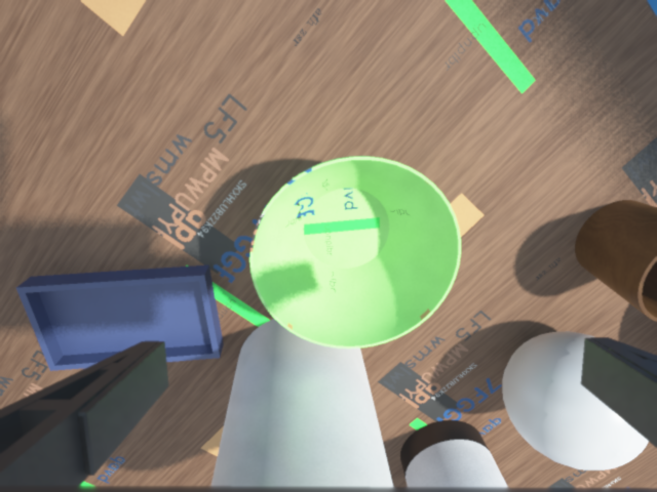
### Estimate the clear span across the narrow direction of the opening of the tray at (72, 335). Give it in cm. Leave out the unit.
4.3

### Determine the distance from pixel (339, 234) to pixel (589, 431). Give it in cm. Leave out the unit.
14.2

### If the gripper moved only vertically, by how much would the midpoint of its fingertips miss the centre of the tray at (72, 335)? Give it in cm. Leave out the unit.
11.5

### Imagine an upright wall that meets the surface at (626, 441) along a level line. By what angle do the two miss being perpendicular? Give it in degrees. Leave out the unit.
10

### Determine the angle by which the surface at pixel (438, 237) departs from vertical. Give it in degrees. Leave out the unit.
25

